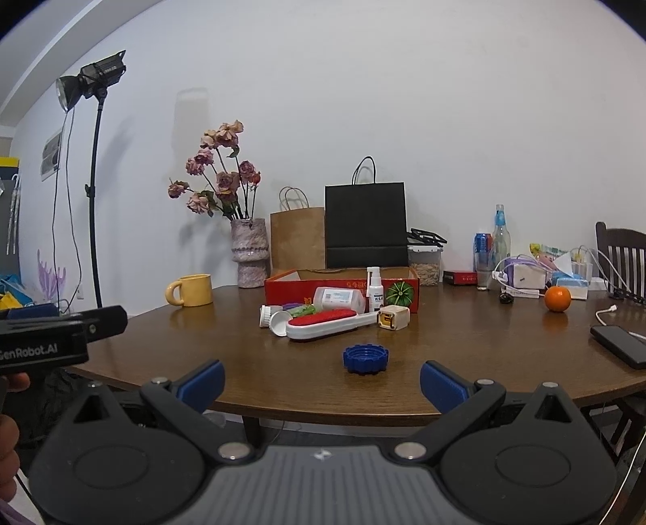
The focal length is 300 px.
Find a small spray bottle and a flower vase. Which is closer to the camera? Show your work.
Small spray bottle: at (375, 290), depth ≈ 56.5 cm
Flower vase: at (250, 243), depth ≈ 98.5 cm
Depths: 56.5 < 98.5
Closer: small spray bottle
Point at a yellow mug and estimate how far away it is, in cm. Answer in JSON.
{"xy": [196, 286], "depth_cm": 75.2}
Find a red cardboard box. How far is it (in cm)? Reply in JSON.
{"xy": [294, 285], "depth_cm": 62.3}
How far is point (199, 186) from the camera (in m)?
1.111
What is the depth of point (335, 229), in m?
0.927
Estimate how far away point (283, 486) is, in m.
0.045
